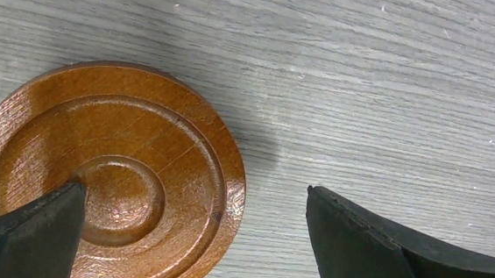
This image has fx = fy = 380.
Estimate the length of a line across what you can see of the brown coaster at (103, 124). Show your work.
True size ~ 10.6 cm
Edges: (7, 99), (210, 268)
Size in the image = sqrt((210 - 7)**2 + (268 - 99)**2) = 264 px
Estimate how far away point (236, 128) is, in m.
0.159
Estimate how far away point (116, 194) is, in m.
0.149
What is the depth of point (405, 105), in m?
0.172
